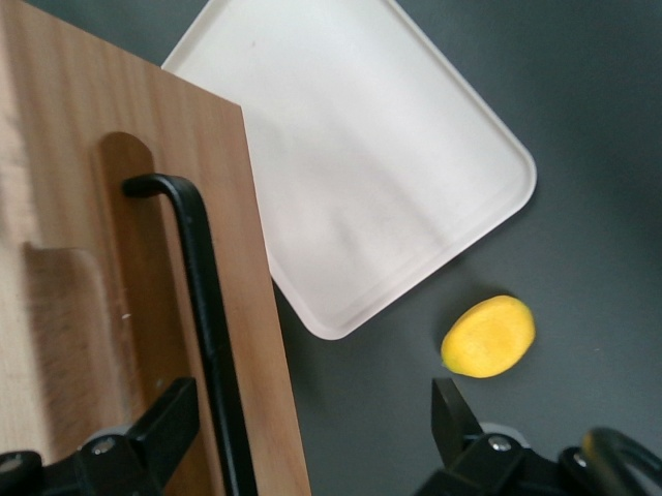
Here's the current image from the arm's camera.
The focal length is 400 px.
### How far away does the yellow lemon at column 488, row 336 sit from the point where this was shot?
Approximately 32.6 cm.

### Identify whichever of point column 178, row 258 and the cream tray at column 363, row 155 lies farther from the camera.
The cream tray at column 363, row 155.

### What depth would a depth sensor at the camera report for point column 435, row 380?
Approximately 13.7 cm.

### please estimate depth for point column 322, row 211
Approximately 41.6 cm.

